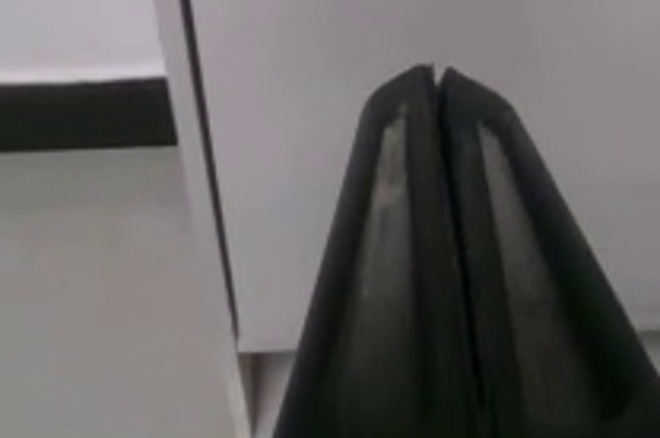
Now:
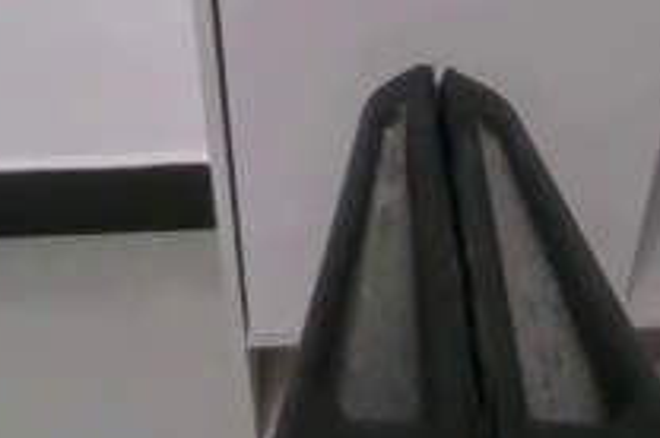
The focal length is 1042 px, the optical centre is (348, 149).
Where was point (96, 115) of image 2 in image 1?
[52, 26]
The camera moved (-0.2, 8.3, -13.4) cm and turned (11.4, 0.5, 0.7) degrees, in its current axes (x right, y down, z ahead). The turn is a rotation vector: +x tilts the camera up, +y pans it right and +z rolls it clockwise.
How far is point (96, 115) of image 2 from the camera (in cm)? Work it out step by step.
Match in image 1: (52, 26)
Lens distortion: small
With the camera's turn undone = (52, 26) rotated by (-11.4, -0.5, -0.7) degrees = (43, 238)
Shift in y = 238 - 115 = 123 px
Pixels from centre = 238 - 149 = 89 px
Depth = (focal length · move down - pixels from centre · move ahead) / shift = (1042 · 8.3 - 89 · (-13.4)) / 123 = (8648.6 - (-1192.6)) / 123 = 9841.2 / 123 = 80.0 cm
